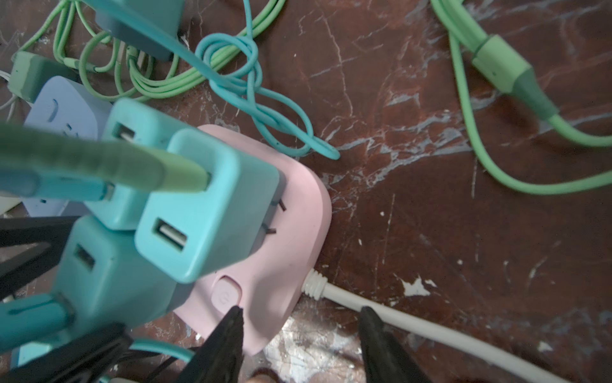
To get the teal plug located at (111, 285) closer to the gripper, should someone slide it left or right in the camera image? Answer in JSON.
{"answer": "right"}

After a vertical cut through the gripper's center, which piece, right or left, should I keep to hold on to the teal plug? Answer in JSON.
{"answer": "left"}

